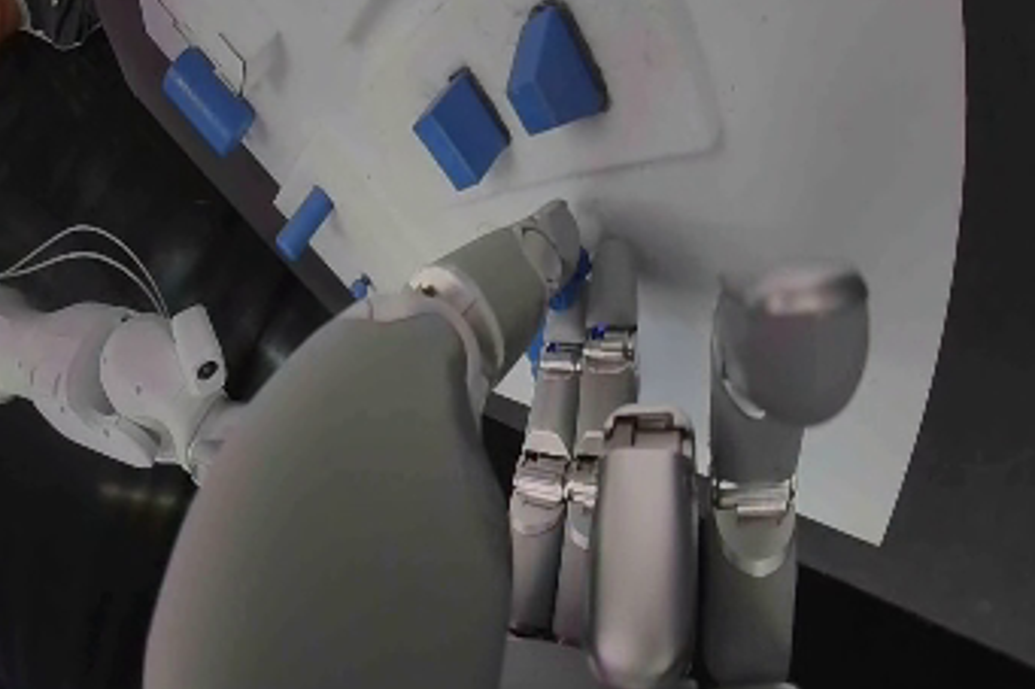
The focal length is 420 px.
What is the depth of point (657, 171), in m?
0.10
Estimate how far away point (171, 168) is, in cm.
54.5
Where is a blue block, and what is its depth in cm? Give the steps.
Pixel: (462, 128)
Endpoints: (439, 97), (490, 169)
Apparent span = √((490 - 439)² + (169 - 97)²) = 88 px
True span ≈ 2.1 cm
Depth = focal length × true span / apparent span = 420 × 2.1 / 88 = 10.0 cm
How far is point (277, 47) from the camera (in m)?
0.15
